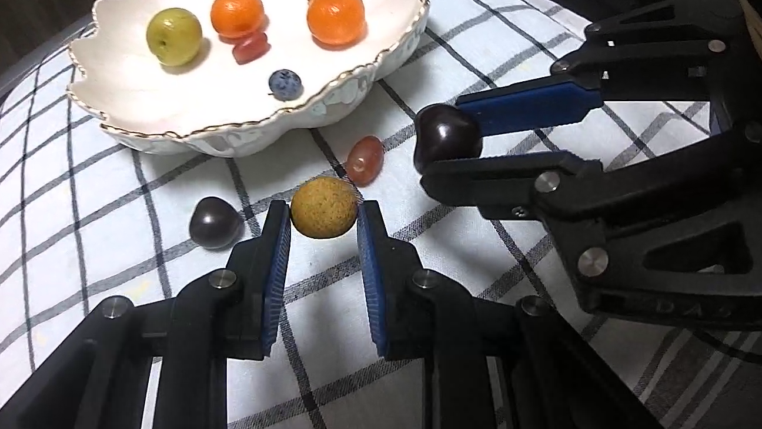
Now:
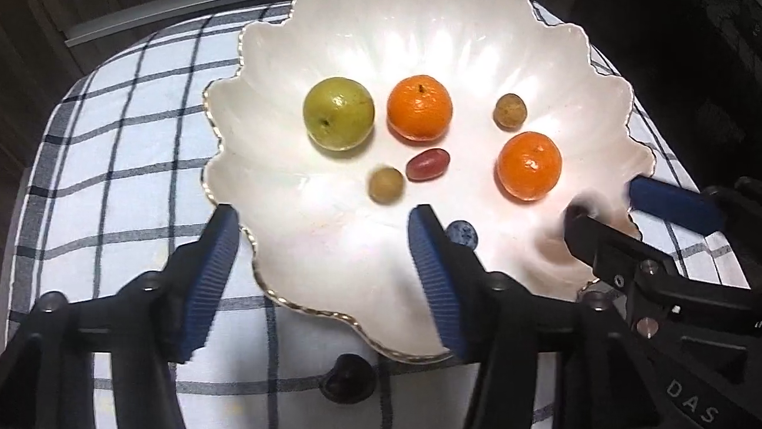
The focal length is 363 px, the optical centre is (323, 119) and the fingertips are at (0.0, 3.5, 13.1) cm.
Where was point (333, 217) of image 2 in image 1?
[179, 107]
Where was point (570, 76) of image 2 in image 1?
out of view
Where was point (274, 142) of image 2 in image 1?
[131, 74]
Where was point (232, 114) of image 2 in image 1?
[94, 62]
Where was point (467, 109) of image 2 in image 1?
[285, 5]
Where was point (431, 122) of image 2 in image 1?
[244, 17]
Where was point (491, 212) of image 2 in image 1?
[312, 62]
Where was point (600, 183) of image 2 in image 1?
[406, 5]
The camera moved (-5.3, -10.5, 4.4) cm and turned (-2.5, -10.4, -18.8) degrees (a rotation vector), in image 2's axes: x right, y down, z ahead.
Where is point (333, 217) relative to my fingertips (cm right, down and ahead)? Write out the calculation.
Match in image 1: (179, 107)
Lens distortion: small
Without the rotation = (179, 107) rotated by (2.5, 10.4, 18.8) degrees = (263, 59)
Disparity in y = 59 - 217 = -158 px
Pixels from centre = 59 - 119 = -60 px
Depth = (focal length * move down - pixels from centre * move ahead) / disparity = (363 * (-10.5) - (-60) * 4.4) / (-158) = (-3811.5 - (-264)) / (-158) = -3547.5 / (-158) = 22.5 cm
Right of the camera = (x - centre x) * depth / focal length = (333 - 323) * 22.5 / 363 = 0.6 cm
Down from the camera = (y - centre y) * depth / focal length = (217 - 119) * 22.5 / 363 = 6.1 cm
From the fingertips = (right, down, depth) - fingertips = (0.6, 6.1, 22.5) - (0.0, 3.5, 13.1) = (0.6, 2.6, 9.4) cm
Between the fingers? no
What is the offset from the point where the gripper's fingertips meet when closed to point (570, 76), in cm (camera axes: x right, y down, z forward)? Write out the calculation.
Match in image 1: out of view, so can't triangulate
Depth ~ 23.3 cm
Right of the camera ~ 19.2 cm
Down from the camera ~ -3.4 cm
From the fingertips = (right, down, depth) - fingertips = (19.2, -3.4, 23.3) - (0.0, 3.5, 13.1) = (19.2, -6.9, 10.2) cm
Between the fingers? no
